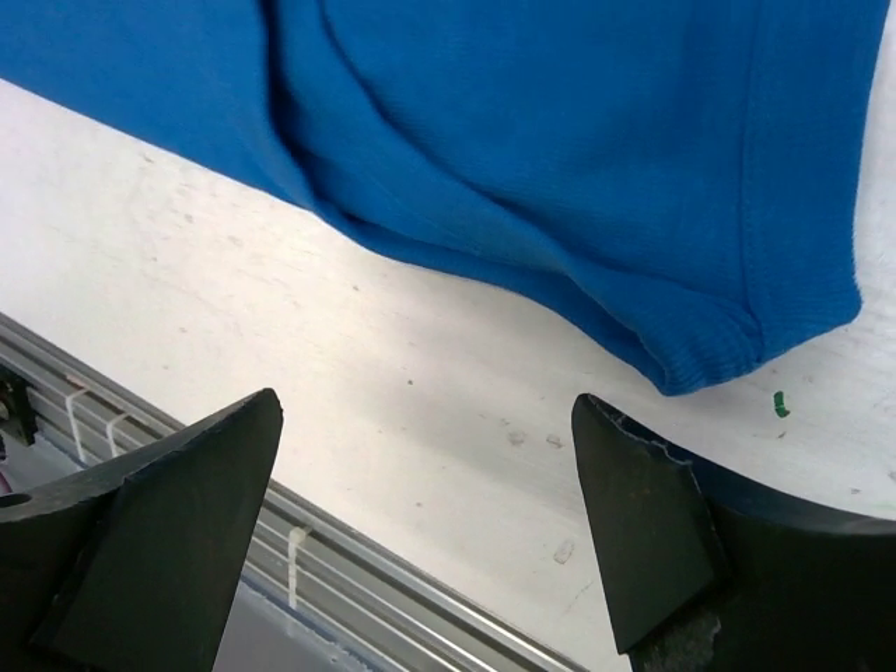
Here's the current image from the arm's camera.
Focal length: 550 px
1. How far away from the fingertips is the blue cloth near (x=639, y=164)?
About 0.087 m.
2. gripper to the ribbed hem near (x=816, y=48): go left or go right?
Right.
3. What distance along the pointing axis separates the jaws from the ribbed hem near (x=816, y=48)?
About 0.046 m.
